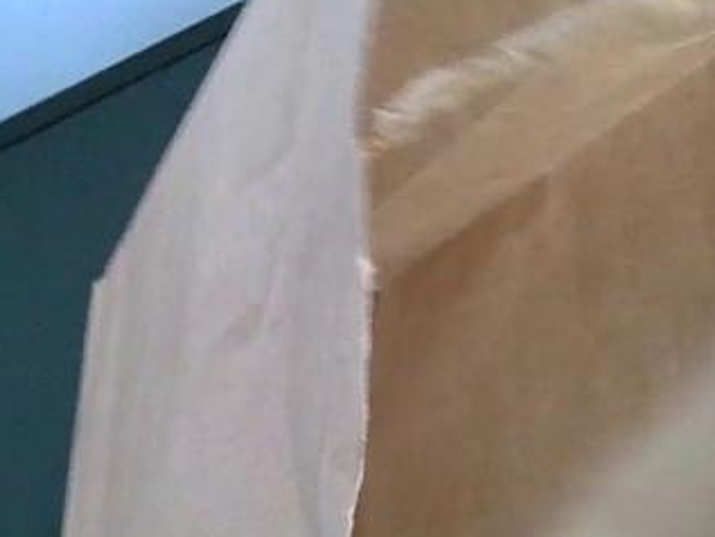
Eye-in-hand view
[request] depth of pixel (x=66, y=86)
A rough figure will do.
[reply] 60 centimeters
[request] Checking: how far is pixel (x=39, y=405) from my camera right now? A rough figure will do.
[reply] 48 centimeters
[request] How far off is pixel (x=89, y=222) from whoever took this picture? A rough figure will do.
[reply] 54 centimeters
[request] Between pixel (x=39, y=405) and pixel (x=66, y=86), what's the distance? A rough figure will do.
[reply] 23 centimeters
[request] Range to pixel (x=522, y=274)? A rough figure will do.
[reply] 19 centimeters
